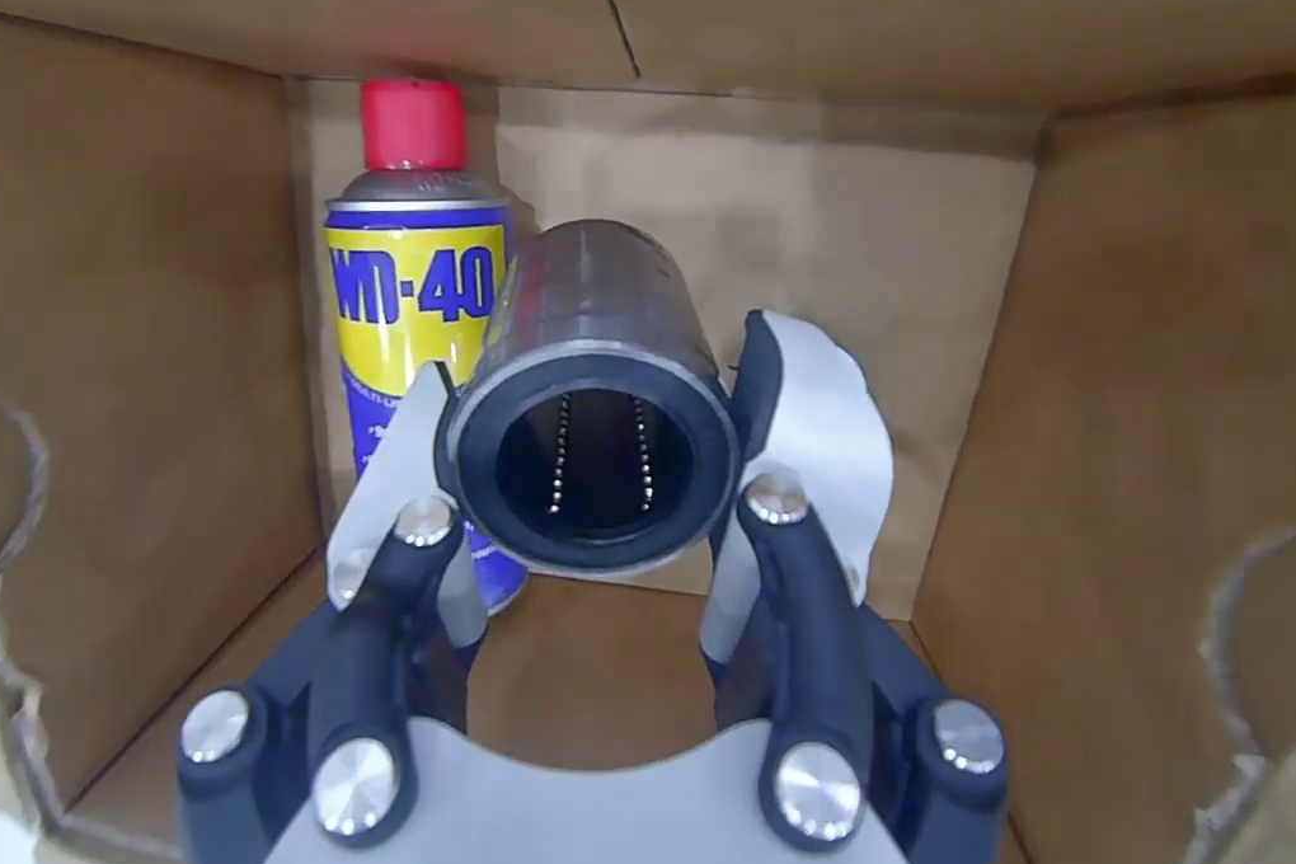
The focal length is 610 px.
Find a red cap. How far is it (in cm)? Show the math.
Location: (411, 121)
Endpoints: (362, 124), (464, 124)
Size in the image = 464 - 362 = 102 px
True size ≈ 3.3 cm
Distance = focal length * true size / size in the image = 610 * 3.3 / 102 = 19.7 cm
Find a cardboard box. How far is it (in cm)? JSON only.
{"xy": [1134, 297], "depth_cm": 15.9}
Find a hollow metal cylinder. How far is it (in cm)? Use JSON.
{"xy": [591, 451], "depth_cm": 11.1}
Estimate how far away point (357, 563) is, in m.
0.09
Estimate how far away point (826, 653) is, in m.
0.07
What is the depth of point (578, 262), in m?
0.12
